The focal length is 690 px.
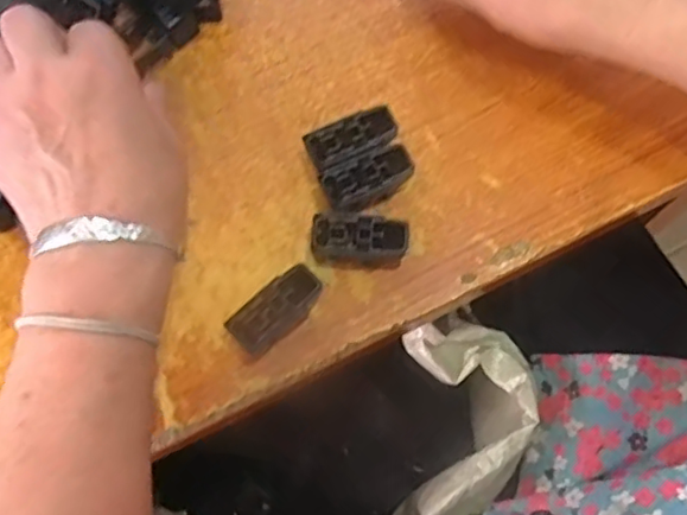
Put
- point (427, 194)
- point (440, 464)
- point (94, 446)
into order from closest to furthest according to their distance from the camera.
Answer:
point (94, 446), point (427, 194), point (440, 464)

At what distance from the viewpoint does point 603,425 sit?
0.431m

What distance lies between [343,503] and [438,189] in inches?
11.33

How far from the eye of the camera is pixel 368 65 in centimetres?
40.6

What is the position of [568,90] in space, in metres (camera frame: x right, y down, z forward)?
(0.132, -0.097, 0.398)

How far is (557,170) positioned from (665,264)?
164mm

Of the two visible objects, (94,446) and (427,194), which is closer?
(94,446)

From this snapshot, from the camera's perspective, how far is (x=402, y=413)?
1.872 feet

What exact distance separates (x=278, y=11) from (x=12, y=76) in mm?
161

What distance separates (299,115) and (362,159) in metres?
0.055

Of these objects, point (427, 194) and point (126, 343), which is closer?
point (126, 343)

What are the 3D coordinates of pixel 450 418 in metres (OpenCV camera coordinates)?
(0.088, 0.132, 0.568)

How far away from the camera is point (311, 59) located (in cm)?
40.8

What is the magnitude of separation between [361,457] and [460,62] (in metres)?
0.323

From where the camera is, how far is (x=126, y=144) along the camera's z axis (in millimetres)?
311

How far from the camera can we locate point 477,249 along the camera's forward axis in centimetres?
36.8

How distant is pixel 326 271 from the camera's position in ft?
1.211

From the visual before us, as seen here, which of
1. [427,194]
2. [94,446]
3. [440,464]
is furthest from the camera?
[440,464]

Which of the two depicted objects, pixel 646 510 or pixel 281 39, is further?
pixel 281 39

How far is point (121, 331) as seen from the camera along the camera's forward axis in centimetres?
28.5

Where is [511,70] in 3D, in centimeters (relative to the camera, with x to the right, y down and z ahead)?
(9.9, -10.9, 40.2)

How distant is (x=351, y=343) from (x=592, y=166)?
167 millimetres

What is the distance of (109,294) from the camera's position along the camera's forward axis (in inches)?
11.37
